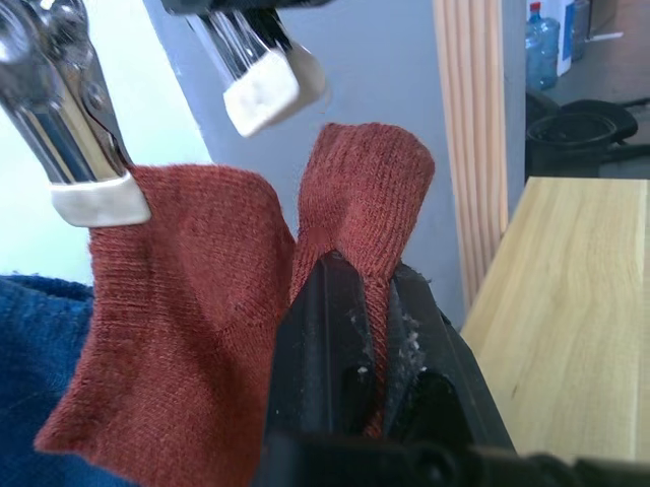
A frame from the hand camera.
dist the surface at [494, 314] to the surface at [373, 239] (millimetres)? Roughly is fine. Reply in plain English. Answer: Roughly 249 mm in a straight line.
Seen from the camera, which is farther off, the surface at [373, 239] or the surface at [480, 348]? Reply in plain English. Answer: The surface at [480, 348] is further away.
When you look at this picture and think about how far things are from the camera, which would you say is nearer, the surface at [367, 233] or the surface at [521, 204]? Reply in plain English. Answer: Looks like the surface at [367, 233].
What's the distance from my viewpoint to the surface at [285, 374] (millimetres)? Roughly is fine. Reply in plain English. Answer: About 62 mm from the camera.
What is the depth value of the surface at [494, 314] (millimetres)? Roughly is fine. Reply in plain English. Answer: Its depth is about 294 mm.
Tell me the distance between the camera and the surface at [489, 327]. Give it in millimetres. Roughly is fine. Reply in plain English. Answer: Its depth is about 288 mm.
